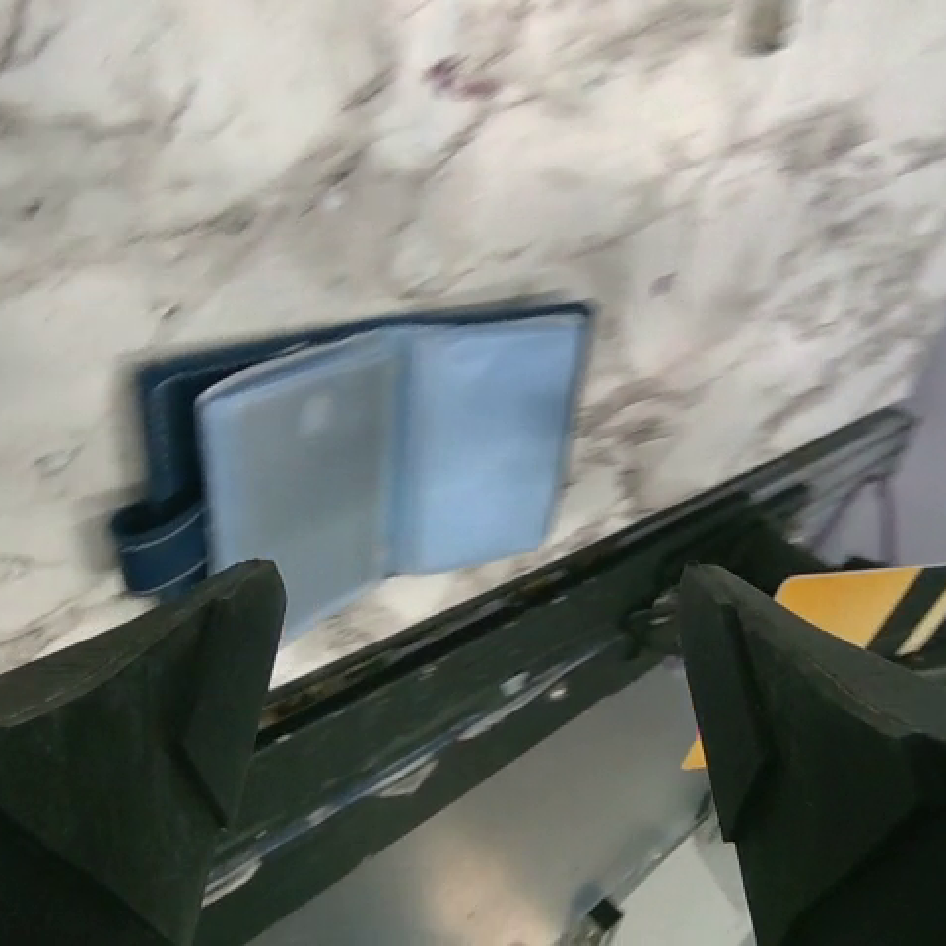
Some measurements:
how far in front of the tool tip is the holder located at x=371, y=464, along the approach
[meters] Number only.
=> 0.081
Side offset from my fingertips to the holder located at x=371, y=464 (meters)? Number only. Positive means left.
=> +0.038
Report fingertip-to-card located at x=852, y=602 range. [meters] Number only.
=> 0.090
